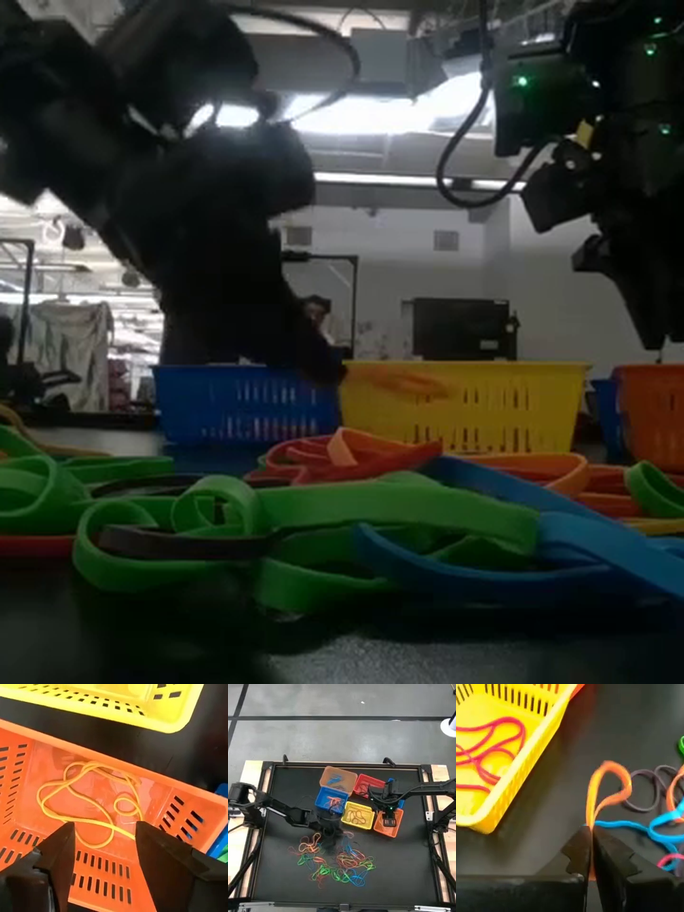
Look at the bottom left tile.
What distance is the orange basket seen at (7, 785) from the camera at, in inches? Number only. 5.8
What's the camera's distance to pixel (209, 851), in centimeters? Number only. 14.2
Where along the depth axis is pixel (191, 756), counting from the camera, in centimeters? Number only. 17.4
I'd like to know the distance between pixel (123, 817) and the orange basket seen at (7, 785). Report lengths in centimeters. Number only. 10.1
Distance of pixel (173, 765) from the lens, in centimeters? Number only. 17.7
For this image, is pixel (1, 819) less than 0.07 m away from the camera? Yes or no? No.
